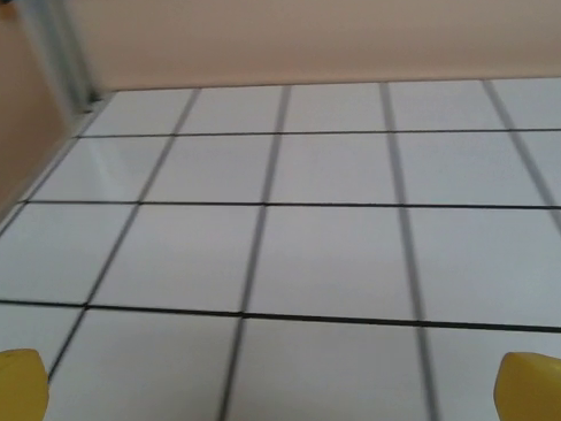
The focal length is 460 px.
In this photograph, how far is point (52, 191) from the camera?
1.225ft

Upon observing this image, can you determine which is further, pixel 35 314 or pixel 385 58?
pixel 385 58

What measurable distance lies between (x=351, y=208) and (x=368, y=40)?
9.56 inches

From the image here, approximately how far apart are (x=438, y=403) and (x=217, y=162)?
25.1 centimetres

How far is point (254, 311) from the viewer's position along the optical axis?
0.267 meters

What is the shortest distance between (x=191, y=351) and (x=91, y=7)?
0.425m

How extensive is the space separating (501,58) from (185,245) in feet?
1.274

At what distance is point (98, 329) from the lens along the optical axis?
0.864ft

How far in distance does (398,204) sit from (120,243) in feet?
0.659

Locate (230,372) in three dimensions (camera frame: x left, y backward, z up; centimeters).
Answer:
(2.6, -23.8, -8.5)

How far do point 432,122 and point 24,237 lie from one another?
0.351m

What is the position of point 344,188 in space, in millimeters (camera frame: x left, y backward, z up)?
(-48, -349, 17)

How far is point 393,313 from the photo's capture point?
0.850 feet

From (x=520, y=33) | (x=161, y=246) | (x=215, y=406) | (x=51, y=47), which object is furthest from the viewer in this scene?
(x=51, y=47)

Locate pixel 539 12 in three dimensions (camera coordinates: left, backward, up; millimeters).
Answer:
(-255, -452, 195)

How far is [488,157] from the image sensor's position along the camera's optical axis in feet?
1.195

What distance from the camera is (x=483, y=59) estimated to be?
485 mm

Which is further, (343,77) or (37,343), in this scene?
(343,77)

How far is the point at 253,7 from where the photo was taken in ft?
1.569

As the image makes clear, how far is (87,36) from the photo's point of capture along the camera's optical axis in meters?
0.518

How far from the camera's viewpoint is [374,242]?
0.302m

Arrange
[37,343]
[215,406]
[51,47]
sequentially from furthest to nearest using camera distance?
[51,47]
[37,343]
[215,406]

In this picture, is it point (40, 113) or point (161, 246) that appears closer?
point (161, 246)
